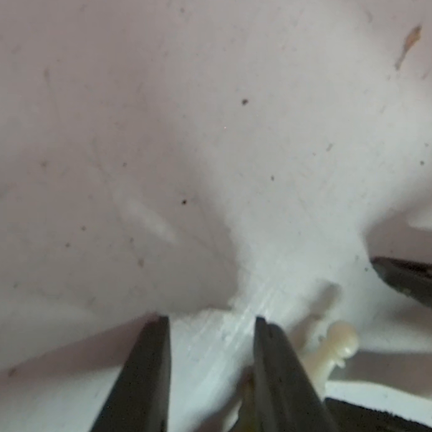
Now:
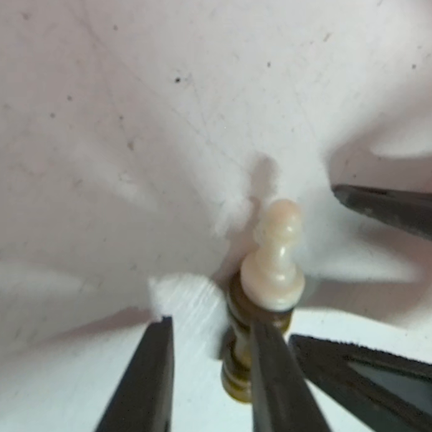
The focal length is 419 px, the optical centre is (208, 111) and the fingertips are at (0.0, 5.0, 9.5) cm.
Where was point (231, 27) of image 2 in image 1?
[234, 150]
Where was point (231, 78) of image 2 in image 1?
[236, 194]
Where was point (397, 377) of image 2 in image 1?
out of view
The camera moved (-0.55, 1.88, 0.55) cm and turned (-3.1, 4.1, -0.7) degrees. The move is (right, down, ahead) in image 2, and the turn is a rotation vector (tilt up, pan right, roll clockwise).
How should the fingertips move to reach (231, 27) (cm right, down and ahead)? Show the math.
Match in image 1: (234, 150)
Lens distortion: small
Without the rotation = (234, 150) rotated by (3.1, -4.1, 0.7) degrees = (204, 127)
Parallax in y = 127 − 27 = 100 px
Pixels from centre = 127 − 111 = 16 px
Depth = (focal length × move down − pixels from centre × move ahead) ÷ parallax = (419 × 1.88 − 16 × 0.55) ÷ 100 = (787.72 − 8.8) ÷ 100 = 778.92 ÷ 100 = 7.8 cm
Right of the camera = (x − centre x) × depth ÷ focal length = (231 − 208) × 7.8 ÷ 419 = 0.4 cm
Down from the camera = (y − centre y) × depth ÷ focal length = (27 − 111) × 7.8 ÷ 419 = -1.6 cm
From the fingertips = (right, down, depth) − fingertips = (0.4, -1.6, 7.8) − (0.0, 5.0, 9.5) = (0.4, -6.6, -1.7) cm
Between the fingers? no
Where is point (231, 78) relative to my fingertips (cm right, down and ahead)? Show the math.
Match in image 1: (236, 194)
Lens distortion: small
Without the rotation = (236, 194) rotated by (3.1, -4.1, 0.7) degrees = (205, 171)
Parallax in y = 171 − 78 = 93 px
Pixels from centre = 171 − 111 = 60 px
Depth = (focal length × move down − pixels from centre × move ahead) ÷ parallax = (419 × 1.88 − 60 × 0.55) ÷ 93 = (787.72 − 33) ÷ 93 = 754.72 ÷ 93 = 8.1 cm
Right of the camera = (x − centre x) × depth ÷ focal length = (231 − 208) × 8.1 ÷ 419 = 0.4 cm
Down from the camera = (y − centre y) × depth ÷ focal length = (78 − 111) × 8.1 ÷ 419 = -0.6 cm
From the fingertips = (right, down, depth) − fingertips = (0.4, -0.6, 8.1) − (0.0, 5.0, 9.5) = (0.4, -5.6, -1.4) cm
Between the fingers? no
